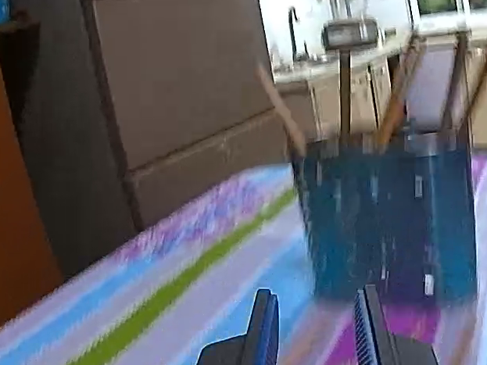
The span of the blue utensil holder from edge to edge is 14 cm.
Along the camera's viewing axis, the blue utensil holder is 36 cm out.
